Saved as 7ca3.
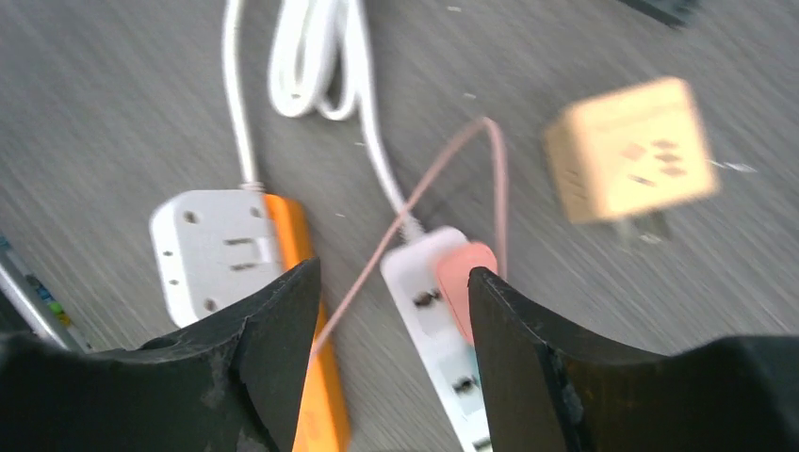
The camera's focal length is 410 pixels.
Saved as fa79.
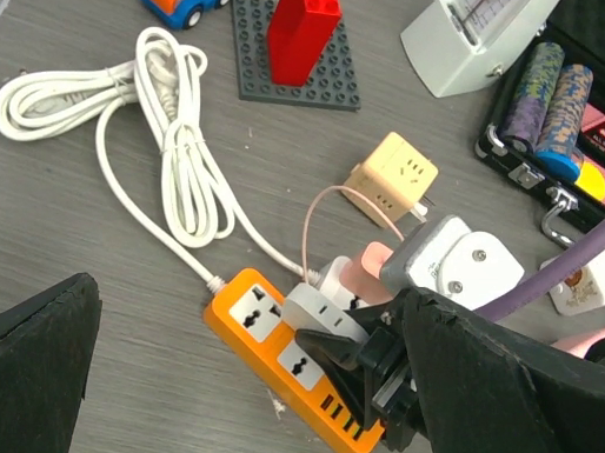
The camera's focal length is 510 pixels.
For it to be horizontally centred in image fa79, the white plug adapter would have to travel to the left.
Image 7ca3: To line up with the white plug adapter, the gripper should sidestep left.
